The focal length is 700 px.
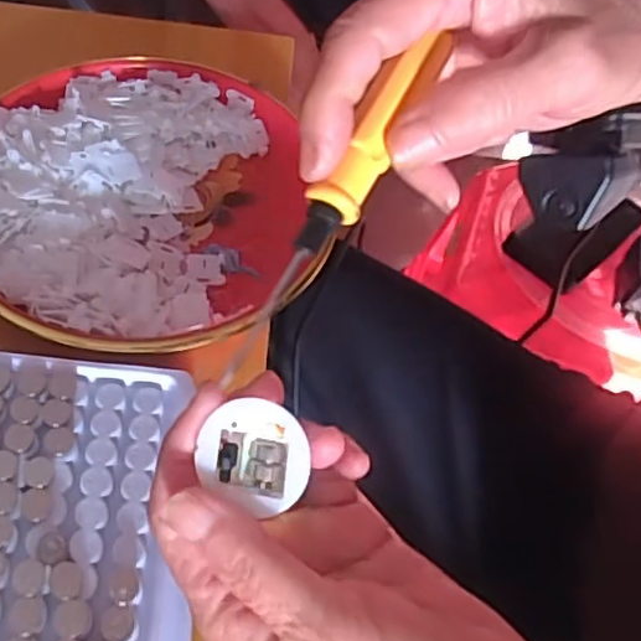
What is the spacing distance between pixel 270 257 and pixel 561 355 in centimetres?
39.2

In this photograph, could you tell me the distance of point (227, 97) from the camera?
43.9cm

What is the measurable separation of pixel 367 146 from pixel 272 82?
0.366m

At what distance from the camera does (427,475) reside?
459 millimetres

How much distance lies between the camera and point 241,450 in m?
0.217

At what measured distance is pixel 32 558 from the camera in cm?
24.2

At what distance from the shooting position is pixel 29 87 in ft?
1.309

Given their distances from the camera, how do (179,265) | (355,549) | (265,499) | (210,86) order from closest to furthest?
(265,499) → (355,549) → (179,265) → (210,86)

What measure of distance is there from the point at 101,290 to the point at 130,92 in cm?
15.4

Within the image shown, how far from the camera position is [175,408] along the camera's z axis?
289 mm

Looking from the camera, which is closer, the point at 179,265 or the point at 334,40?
the point at 334,40

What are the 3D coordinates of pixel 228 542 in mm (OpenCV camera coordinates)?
(-28, 60, 202)

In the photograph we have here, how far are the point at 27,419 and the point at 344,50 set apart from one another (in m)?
0.181

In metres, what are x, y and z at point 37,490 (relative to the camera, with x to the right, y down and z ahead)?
(-0.105, 0.062, 0.252)

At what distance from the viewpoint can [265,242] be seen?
0.395 metres

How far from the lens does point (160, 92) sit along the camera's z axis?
421mm

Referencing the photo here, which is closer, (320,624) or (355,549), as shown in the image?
(320,624)

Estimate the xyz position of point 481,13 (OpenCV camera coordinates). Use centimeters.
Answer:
(4.4, -8.9, 20.6)

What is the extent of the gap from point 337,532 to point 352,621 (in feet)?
0.154

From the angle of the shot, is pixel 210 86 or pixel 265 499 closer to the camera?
pixel 265 499

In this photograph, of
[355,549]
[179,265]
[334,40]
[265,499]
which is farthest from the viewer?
[179,265]

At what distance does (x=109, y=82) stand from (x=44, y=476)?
0.882ft

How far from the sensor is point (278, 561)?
20.2 centimetres
